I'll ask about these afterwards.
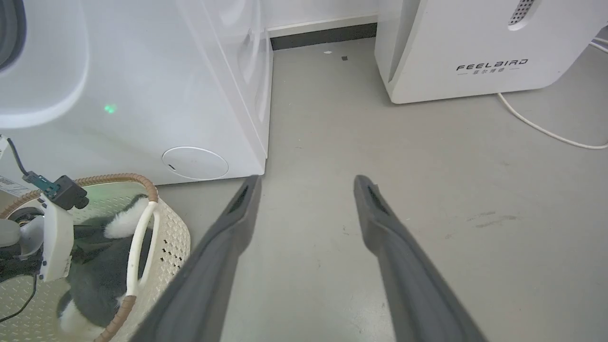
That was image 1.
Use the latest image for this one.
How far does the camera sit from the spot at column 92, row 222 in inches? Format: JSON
{"estimate_in": 16}
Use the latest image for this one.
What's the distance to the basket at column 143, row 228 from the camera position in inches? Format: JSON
{"estimate_in": 11}
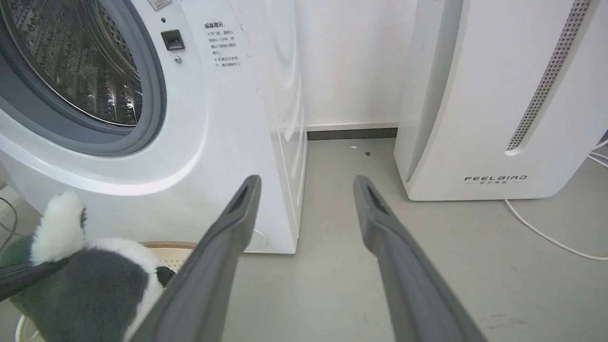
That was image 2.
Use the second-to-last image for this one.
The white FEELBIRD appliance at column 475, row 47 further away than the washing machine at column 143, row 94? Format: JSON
{"estimate": true}
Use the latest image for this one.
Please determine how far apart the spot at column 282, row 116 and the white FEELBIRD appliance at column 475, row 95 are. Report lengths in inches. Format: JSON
{"estimate_in": 14}
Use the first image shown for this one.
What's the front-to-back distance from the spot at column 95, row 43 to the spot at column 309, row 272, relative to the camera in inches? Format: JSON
{"estimate_in": 6}
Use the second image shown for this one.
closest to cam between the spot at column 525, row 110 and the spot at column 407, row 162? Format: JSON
{"estimate": "spot at column 525, row 110"}
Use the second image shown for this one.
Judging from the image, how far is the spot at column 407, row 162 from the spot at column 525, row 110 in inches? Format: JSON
{"estimate_in": 11}
